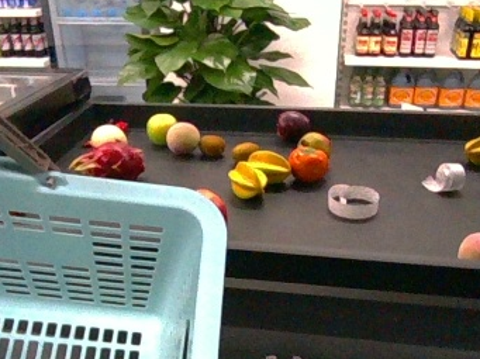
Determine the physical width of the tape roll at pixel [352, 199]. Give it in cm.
10.0cm

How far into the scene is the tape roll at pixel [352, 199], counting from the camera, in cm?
110.4cm

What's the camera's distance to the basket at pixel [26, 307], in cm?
54.9cm

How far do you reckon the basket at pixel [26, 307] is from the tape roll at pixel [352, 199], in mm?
728mm

